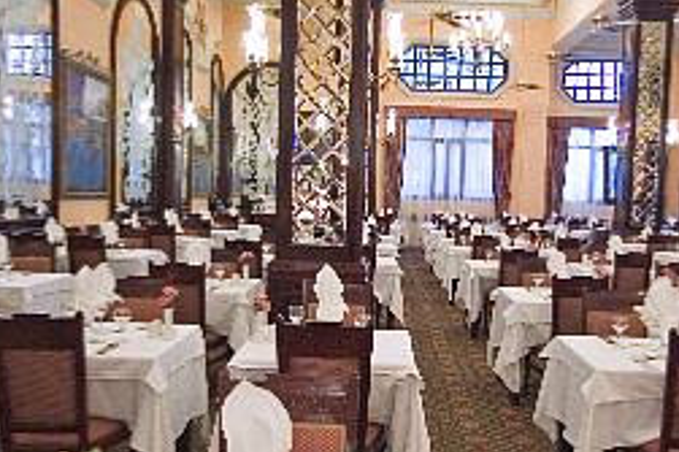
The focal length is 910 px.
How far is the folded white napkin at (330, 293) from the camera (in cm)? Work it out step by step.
Opposite edges: (328, 263), (332, 323)
Physical size ≈ 31.4 cm
Size in pixels = sqrt((332 - 328)^2 + (323 - 263)^2) = 60 px
Distance = focal length * physical size / size in pixels = 910 * 31.4 / 60 = 476.2 cm
